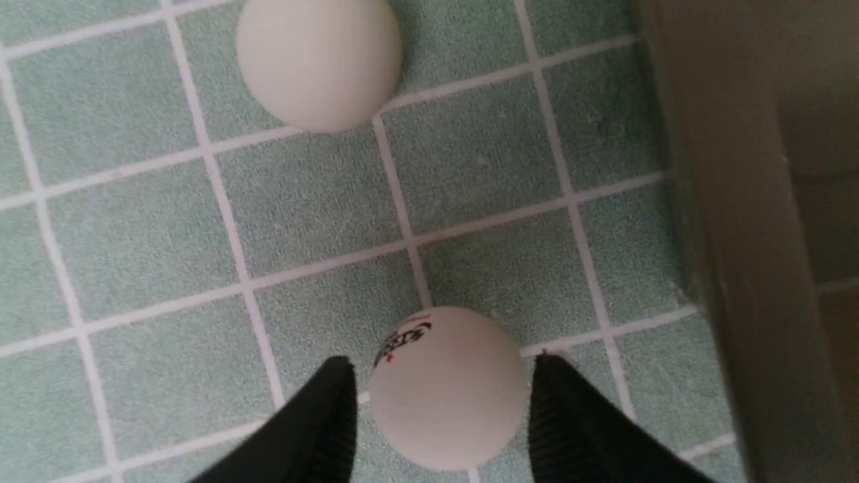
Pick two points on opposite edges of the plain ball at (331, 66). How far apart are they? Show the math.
Real size ≈ 4.0 cm
Edge pixels: (239, 66), (401, 66)
Apparent size = 401 - 239 = 162 px
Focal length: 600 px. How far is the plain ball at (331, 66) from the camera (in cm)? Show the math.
Depth = focal length × real size / apparent size = 600 × 4.0 / 162 = 14.8 cm
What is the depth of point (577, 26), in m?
0.178
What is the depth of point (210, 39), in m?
0.172
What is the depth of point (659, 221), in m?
0.180
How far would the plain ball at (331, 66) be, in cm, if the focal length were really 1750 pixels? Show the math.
Depth = focal length × real size / apparent size = 1750 × 4.0 / 162 = 43.2 cm
